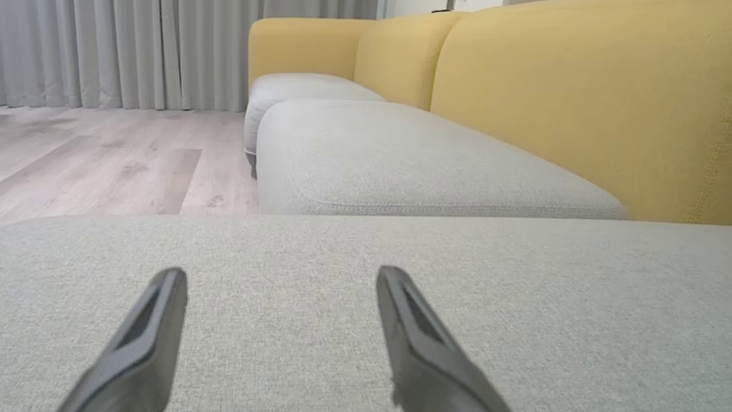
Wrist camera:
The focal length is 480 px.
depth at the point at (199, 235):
17 in
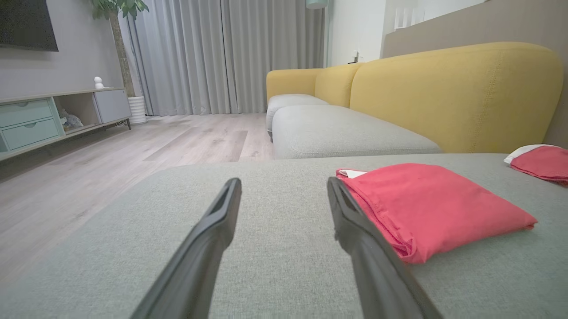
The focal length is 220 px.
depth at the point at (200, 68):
133 in
